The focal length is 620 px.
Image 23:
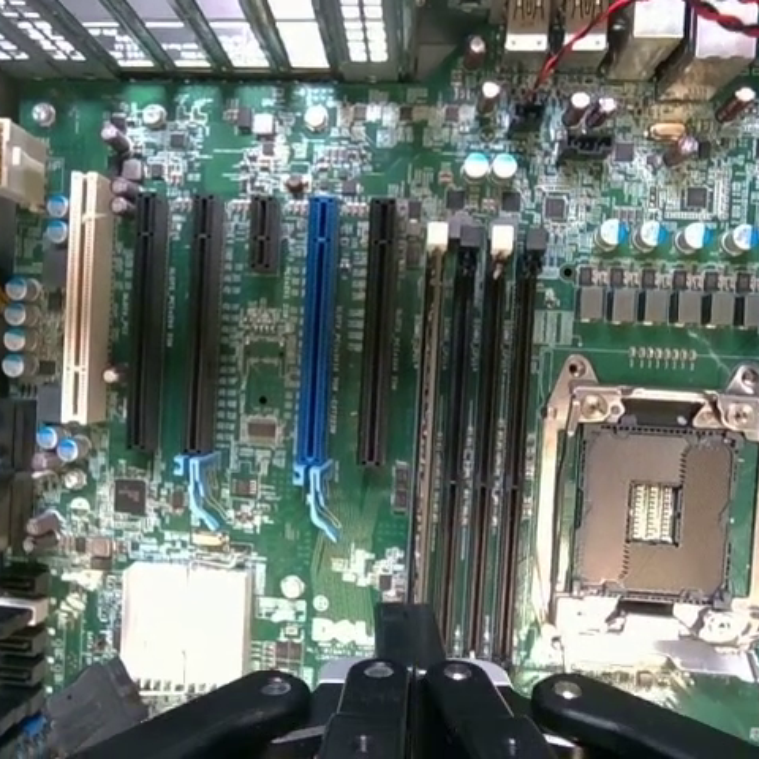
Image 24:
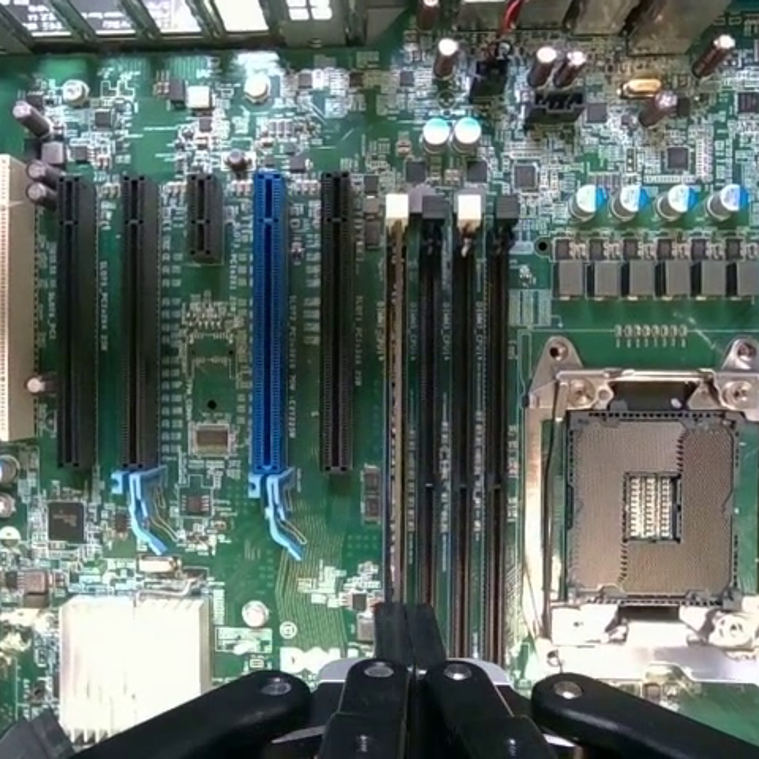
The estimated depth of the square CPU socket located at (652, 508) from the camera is 0.19 m.
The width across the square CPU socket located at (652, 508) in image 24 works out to 0.05 m.
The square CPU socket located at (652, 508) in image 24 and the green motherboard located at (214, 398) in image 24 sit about 0.14 m from each other.
